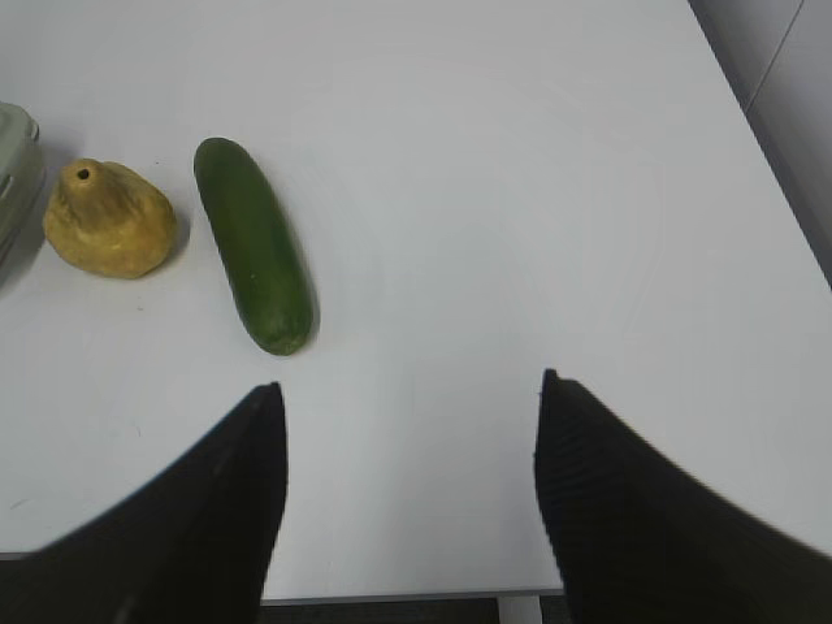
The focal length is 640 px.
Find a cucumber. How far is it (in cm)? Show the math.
Location: (254, 245)
Opposite edges: (220, 256), (293, 232)
Size in pixels = √((293 - 220)² + (256 - 232)²) = 77 px
Actual size ≈ 4.5 cm
Distance = focal length × actual size / size in pixels = 640 × 4.5 / 77 = 37.4 cm
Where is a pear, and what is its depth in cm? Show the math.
Location: (109, 219)
Opposite edges: (95, 273), (130, 169)
Size in pixels = √((130 - 95)² + (273 - 169)²) = 110 px
Actual size ≈ 6.4 cm
Distance = focal length × actual size / size in pixels = 640 × 6.4 / 110 = 37.2 cm
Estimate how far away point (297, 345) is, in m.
0.356
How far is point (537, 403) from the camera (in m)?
0.354
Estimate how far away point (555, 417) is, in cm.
10.7
